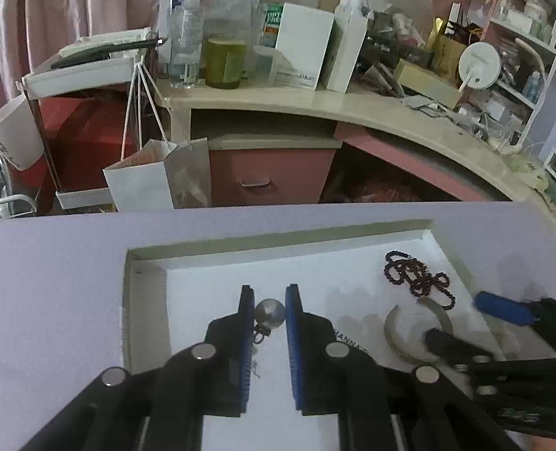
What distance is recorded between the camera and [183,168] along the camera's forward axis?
51.4 centimetres

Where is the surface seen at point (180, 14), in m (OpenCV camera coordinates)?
(-0.169, -0.372, 0.401)

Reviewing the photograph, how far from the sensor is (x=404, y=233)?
11.31 inches

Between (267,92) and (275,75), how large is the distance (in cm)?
6.7

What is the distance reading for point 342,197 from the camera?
3.194 ft

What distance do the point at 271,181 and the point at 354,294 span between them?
48.3 centimetres

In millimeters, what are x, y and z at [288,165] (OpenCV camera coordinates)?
(23, -139, 668)

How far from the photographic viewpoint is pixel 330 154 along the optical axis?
686 mm

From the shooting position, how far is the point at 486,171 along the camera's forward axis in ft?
1.78

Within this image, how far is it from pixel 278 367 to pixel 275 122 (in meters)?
0.56

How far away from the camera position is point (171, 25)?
0.43 meters

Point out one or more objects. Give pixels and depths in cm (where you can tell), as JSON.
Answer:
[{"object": "pearl earring", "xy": [270, 314]}, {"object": "lilac cloth", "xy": [7, 318]}, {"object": "white jewelry tray", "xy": [147, 254], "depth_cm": 20.6}]

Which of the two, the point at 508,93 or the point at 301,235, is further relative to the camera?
the point at 508,93

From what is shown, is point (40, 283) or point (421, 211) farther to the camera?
point (421, 211)

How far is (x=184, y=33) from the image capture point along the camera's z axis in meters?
0.42

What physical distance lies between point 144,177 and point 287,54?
391 mm

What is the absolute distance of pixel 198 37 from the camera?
17.32 inches

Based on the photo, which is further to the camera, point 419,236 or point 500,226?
point 500,226
